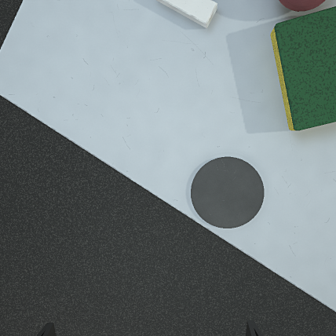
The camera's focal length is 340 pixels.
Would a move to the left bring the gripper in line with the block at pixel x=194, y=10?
Nope.
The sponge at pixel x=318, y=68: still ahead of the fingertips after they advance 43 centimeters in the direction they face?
Nope.
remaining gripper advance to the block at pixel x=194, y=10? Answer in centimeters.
30.7 centimeters.
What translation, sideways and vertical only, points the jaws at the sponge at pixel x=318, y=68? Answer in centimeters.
15.2 centimeters to the right / 7.4 centimeters up.
